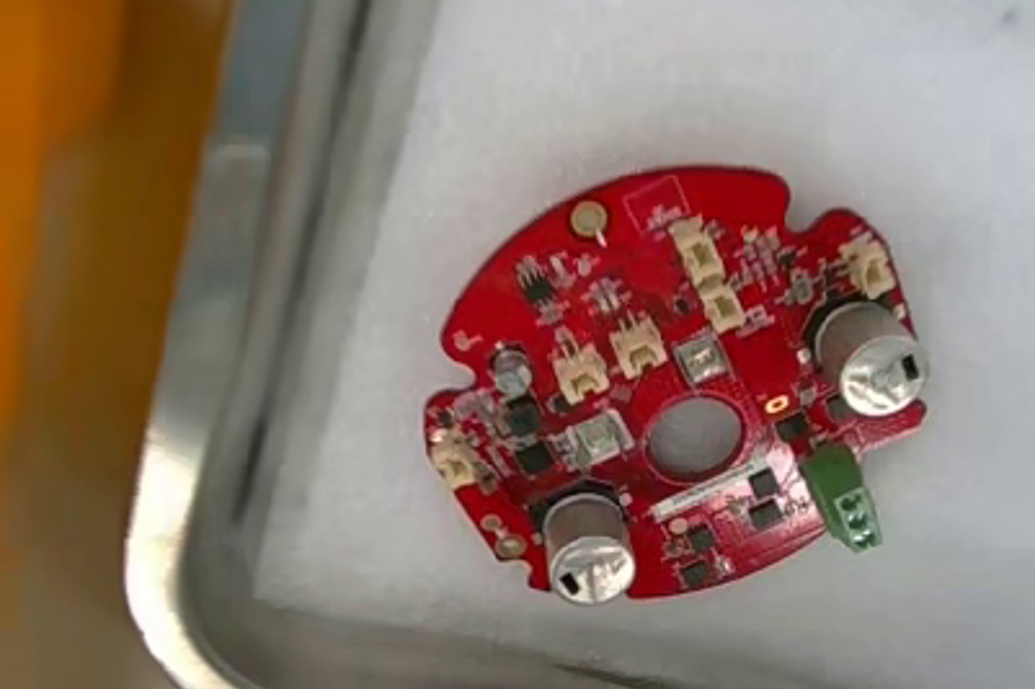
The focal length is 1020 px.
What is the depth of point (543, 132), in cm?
17.9
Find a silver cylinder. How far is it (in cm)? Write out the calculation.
Position in the image: (587, 550)
Edge pixels: (581, 493), (596, 603)
Size in the image = sqrt((596 - 581)**2 + (603 - 493)**2) = 111 px
Real size ~ 2.1 cm
Depth = focal length * real size / size in the image = 1020 * 2.1 / 111 = 19.3 cm
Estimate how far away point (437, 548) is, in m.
0.206
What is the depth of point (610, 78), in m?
0.177
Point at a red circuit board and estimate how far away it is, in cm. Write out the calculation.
Position in the image: (607, 310)
Edge pixels: (431, 461), (904, 303)
Size in the image = sqrt((904 - 431)**2 + (461 - 303)**2) = 499 px
Real size ~ 9.1 cm
Depth = focal length * real size / size in the image = 1020 * 9.1 / 499 = 18.6 cm
